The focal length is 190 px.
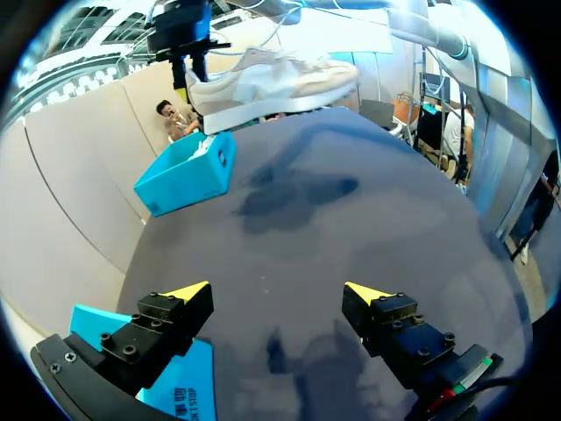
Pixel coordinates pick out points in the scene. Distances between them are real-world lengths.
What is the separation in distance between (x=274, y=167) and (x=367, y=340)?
0.55 meters

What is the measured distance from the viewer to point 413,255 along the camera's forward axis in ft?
0.85

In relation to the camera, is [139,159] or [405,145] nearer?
[405,145]

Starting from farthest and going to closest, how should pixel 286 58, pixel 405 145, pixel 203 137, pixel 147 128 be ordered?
1. pixel 147 128
2. pixel 203 137
3. pixel 405 145
4. pixel 286 58

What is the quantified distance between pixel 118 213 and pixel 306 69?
6.622 feet

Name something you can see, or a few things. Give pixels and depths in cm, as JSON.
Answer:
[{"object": "shoe", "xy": [273, 83], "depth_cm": 21.5}]

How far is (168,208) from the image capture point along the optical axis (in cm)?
53.7

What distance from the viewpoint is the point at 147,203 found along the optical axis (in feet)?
1.67

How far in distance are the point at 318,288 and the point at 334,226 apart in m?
0.13

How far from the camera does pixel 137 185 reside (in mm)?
461

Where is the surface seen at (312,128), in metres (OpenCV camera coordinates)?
(0.152, -0.389, 0.761)

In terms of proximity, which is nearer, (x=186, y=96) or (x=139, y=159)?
(x=186, y=96)

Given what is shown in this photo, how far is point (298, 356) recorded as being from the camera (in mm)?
203

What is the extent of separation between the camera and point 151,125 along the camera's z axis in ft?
6.03

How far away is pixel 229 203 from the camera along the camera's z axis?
49.3 cm

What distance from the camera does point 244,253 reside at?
360 mm

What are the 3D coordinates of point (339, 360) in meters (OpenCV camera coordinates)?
(0.083, 0.198, 0.184)

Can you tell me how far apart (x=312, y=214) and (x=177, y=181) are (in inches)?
15.24
